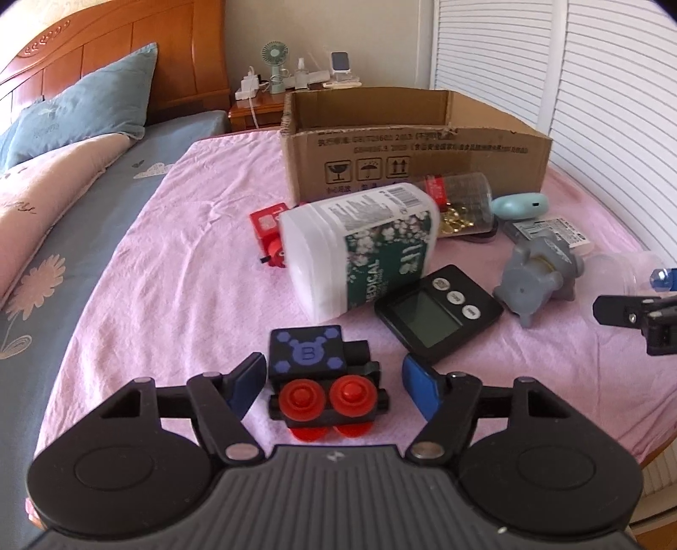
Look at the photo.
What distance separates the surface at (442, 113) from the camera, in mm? Maybe 421 mm.
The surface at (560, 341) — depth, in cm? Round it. Estimated at 16 cm.
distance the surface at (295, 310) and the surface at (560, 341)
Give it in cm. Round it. It comes to 17 cm.
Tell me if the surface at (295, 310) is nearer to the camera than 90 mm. Nope
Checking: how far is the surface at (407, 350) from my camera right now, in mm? Close to 168 mm.
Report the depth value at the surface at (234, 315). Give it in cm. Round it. Maybe 19 cm.
